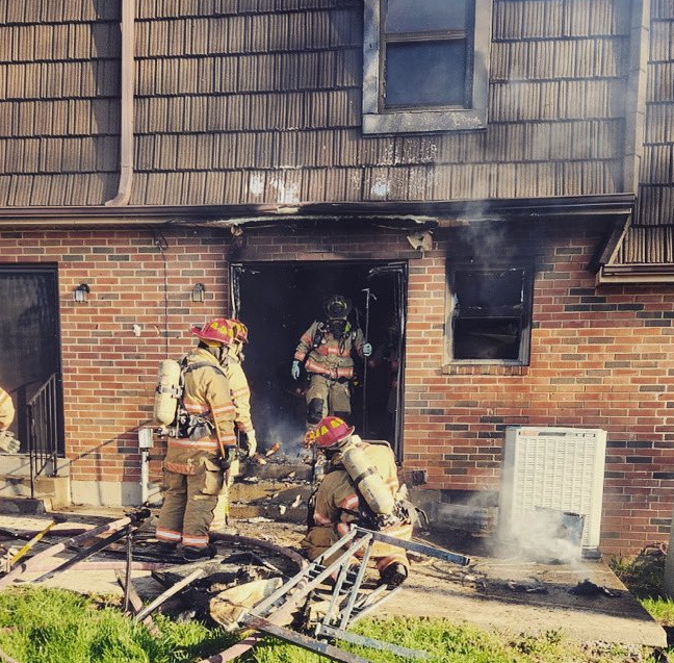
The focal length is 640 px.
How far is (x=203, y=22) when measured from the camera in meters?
6.61

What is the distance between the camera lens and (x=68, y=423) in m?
6.71

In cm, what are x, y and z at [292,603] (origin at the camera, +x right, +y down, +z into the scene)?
(-26, 162, 373)

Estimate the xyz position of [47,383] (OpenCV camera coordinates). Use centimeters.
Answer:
(-306, 55, 670)

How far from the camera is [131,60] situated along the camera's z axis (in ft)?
21.4

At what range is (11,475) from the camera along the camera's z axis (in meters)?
6.66

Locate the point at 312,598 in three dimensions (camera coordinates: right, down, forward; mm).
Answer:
(-166, 1811, 4250)

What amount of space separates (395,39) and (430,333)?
288cm

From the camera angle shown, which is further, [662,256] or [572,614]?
[662,256]

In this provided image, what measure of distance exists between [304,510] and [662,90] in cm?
538

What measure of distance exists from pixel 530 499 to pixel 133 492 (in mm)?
4022

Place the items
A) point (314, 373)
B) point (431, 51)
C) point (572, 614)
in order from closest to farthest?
1. point (572, 614)
2. point (431, 51)
3. point (314, 373)

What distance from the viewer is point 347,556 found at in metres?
3.98

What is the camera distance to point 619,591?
4811 millimetres

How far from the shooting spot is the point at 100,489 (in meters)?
6.70

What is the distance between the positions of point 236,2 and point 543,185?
3567mm

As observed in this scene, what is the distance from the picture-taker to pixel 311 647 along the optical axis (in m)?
3.37

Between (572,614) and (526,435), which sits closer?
(572,614)

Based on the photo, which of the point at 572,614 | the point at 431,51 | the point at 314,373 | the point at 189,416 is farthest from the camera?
the point at 314,373

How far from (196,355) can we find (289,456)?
126 inches

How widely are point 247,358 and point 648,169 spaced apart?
550 cm

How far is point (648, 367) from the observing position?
19.9 feet

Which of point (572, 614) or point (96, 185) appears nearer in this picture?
point (572, 614)
